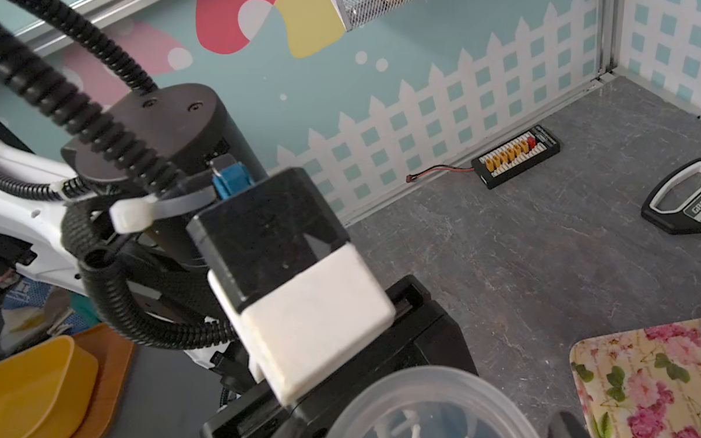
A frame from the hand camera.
From the camera, how far is point (532, 214)? Answer in centimeters.
=> around 58.7 cm
camera distance: point (427, 201) less than point (336, 405)?
=> no
What's the spatial distance between point (117, 139) and point (168, 70)? Answer in centimeters.
=> around 56.0 cm
distance from camera to point (566, 149)? Answer in centimeters.
=> around 63.8 cm
